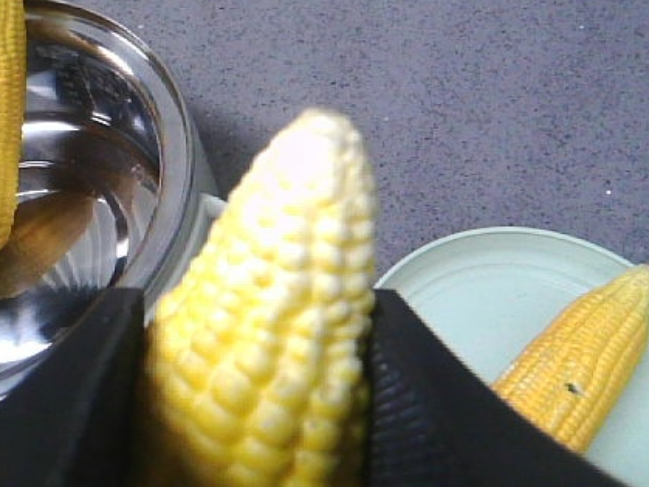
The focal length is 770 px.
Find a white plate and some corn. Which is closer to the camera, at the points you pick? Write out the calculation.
White plate: at (487, 287), depth ≈ 43.9 cm
Corn: at (251, 394), depth ≈ 9.7 cm
Depths: 9.7 < 43.9
Answer: corn
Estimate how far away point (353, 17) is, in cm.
58.0
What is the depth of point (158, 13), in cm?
60.1
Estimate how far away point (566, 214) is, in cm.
46.9
